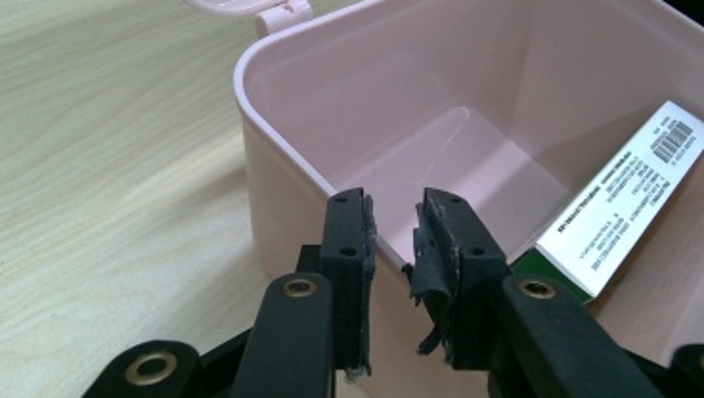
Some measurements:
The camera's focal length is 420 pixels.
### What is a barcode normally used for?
It is scanned to identify a product.

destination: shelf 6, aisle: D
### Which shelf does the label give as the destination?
shelf 6

### Give me the range from the camera to the spot at pixel (425, 257). I need it in cm.
8.9 centimeters

### Which is nearest the camera out of the point at (628, 196) and the box at (490, 110)?
The point at (628, 196)

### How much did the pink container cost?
The photo can't tell us what the pink container cost.

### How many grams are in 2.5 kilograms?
2,500 grams

### Checking: how far is the spot at pixel (175, 230) from my camera right now in cm?
23.3 centimeters

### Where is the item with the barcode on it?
inside the pink bin

### Camera distance of the spot at pixel (597, 192) in cm?
17.5 centimeters

